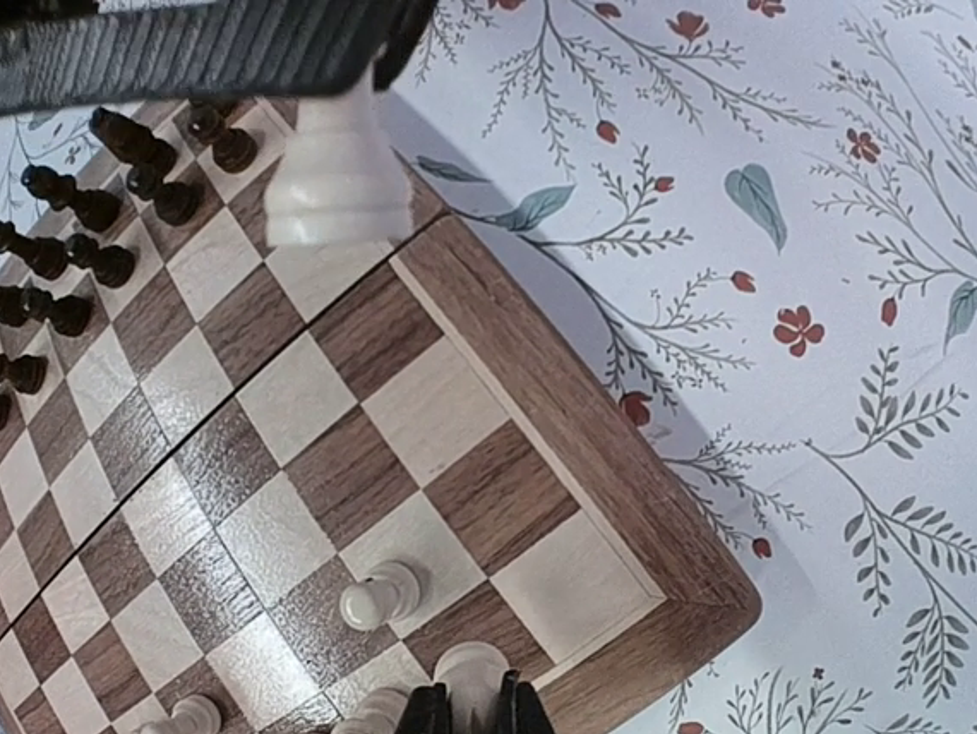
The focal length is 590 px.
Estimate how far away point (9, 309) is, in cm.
18.9
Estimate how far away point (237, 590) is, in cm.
16.2
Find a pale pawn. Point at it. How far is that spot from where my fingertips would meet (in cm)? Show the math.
Where the fingertips would meet: pixel (472, 705), depth ≈ 9.3 cm
Pale pawn: pixel (388, 595), depth ≈ 13.4 cm
Forward = object depth − fingertip depth = 13.4 − 9.3 = 4.1 cm
Right of the fingertips ≈ -2.0 cm
Down from the fingertips ≈ -0.7 cm
Straight-line distance = √(forward² + right² + down²) = √(4.1² + (-2.0)² + (-0.7)²) = 4.6 cm
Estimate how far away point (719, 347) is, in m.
0.168
